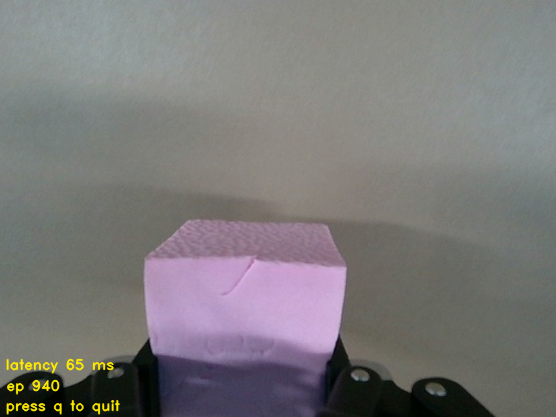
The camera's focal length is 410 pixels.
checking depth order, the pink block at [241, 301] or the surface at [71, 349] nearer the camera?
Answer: The pink block at [241, 301]
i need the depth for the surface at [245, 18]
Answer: 8.5 in
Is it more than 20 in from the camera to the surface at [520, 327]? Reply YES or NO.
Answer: NO
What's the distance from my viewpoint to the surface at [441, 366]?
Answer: 9.9 in
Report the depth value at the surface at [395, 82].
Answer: 8.5 in
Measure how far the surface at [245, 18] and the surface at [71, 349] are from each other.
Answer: 9.5 in
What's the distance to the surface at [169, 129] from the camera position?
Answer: 9.2 in
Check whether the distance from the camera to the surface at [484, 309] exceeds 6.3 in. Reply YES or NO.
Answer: YES
